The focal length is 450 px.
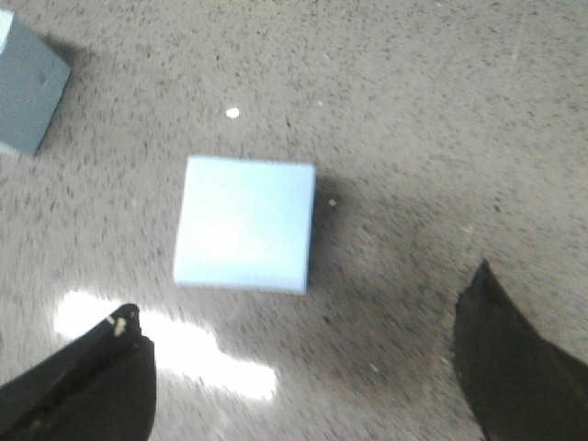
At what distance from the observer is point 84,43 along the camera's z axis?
11.09 inches

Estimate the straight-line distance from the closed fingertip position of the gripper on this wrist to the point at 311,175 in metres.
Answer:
0.100

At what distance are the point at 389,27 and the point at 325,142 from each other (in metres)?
0.085

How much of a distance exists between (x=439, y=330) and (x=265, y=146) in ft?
0.475

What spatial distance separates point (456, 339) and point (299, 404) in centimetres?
15.6

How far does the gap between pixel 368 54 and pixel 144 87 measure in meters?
0.139

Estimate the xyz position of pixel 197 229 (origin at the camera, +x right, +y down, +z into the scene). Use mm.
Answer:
(-42, 9, 200)

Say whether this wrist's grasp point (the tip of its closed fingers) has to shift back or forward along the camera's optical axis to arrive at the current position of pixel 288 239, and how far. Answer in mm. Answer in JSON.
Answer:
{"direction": "forward", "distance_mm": 83}

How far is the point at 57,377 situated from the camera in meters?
0.080

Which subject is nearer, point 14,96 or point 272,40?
point 14,96

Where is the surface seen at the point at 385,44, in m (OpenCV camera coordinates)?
(0.058, -0.103, 0.283)

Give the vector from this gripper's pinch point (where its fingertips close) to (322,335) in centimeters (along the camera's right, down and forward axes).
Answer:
(1.4, 3.8, 13.6)

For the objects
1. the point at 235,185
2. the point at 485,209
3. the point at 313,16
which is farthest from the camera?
the point at 313,16

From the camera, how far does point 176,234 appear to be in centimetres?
26.2

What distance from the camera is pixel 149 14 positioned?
0.285m

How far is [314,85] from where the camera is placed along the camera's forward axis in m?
0.278

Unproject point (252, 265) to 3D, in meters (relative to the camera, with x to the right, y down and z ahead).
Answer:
(-0.017, 0.024, 0.197)

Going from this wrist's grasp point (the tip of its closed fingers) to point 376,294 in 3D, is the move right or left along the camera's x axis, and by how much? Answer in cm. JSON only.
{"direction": "right", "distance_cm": 4.5}

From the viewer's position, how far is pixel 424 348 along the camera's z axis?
25.2cm

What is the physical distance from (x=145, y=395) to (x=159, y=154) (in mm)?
182

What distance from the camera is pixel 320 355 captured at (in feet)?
0.823

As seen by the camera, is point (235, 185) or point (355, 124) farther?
point (355, 124)

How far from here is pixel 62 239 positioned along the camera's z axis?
0.261 meters

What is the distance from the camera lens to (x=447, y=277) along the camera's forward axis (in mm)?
258

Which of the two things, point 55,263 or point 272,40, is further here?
point 272,40

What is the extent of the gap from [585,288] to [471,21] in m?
0.173

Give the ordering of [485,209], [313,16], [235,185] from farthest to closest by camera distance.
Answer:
[313,16]
[485,209]
[235,185]
